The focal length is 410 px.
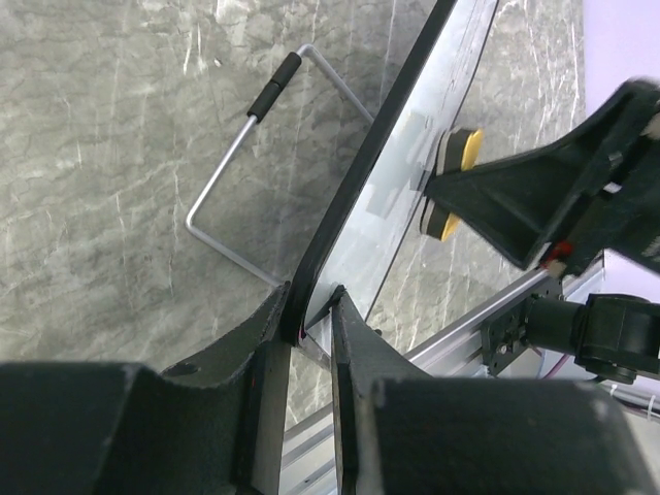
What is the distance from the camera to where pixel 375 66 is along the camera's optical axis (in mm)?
324

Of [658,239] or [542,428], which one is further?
[658,239]

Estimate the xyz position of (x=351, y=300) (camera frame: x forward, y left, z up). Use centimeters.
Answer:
(12.7, -0.7, -1.6)

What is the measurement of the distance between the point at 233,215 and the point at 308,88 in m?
0.11

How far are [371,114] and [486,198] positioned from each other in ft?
0.43

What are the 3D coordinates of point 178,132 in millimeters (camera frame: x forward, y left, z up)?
(231, 86, 68)

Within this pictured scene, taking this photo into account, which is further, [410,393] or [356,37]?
[356,37]

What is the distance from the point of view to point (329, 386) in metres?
0.32

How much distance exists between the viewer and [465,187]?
0.24 m

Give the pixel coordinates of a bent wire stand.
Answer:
[274, 87]

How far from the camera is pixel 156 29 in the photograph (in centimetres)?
21.9

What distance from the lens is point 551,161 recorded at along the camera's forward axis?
0.20 m

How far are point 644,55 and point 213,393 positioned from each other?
762 mm

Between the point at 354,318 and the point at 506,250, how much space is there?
157mm

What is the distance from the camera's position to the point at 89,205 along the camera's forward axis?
20.5cm

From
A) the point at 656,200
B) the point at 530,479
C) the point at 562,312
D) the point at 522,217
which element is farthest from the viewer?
the point at 562,312

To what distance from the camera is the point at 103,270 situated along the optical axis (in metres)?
0.21

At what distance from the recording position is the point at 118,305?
217 mm

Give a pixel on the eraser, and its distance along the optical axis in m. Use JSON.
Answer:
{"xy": [466, 154], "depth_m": 0.245}
